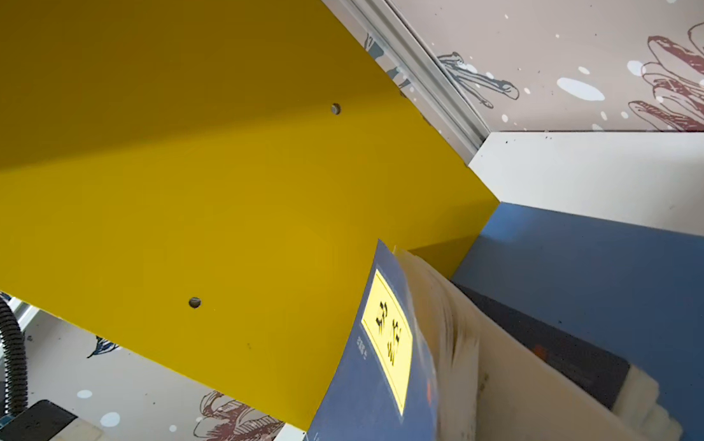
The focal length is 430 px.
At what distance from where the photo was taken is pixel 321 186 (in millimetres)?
268

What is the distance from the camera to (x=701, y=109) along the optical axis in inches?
14.38

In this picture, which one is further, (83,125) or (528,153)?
(528,153)

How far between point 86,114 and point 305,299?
13.2 cm

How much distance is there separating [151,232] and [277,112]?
8.7cm

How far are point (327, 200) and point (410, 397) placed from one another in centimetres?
12.8

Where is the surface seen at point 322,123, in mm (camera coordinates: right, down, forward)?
(-14, -50, 264)

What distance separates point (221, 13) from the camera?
0.246 m

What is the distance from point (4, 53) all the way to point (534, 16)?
44.8cm

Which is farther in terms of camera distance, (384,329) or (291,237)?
(291,237)

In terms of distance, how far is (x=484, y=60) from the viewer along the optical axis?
608mm

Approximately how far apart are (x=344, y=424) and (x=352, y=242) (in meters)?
0.102

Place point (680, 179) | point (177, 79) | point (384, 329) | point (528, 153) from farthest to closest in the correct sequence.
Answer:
point (528, 153)
point (680, 179)
point (177, 79)
point (384, 329)

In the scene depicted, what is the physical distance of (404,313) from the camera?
195mm

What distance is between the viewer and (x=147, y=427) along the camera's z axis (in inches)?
28.56

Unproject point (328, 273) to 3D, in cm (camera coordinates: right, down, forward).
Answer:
(-1.2, 3.2, 27.5)

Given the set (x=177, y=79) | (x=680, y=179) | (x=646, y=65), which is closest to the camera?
(x=177, y=79)

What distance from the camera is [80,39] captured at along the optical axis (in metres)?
0.232

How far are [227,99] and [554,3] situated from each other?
0.361m

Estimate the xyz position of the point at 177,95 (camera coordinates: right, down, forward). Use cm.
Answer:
(-8.1, -5.5, 24.4)

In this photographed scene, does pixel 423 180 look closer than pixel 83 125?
No

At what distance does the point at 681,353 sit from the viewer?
14.0cm

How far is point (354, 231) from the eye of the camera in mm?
277
